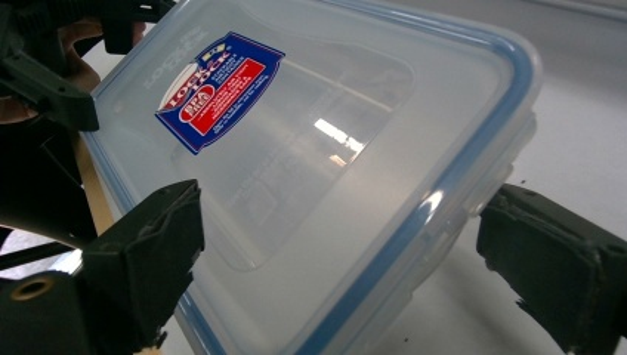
Give the depth of pixel x=98, y=188 relative to the camera. Give it in centimetres.
=> 25 centimetres from the camera.
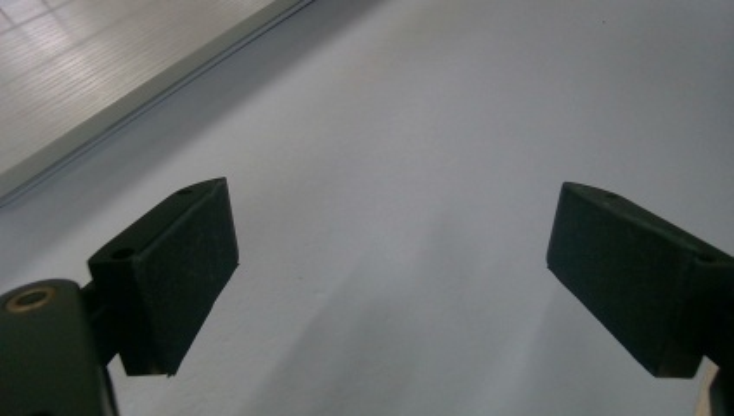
Give the depth of pixel x=347, y=23 relative to the camera. Give it in centimetres.
=> 25 centimetres from the camera.
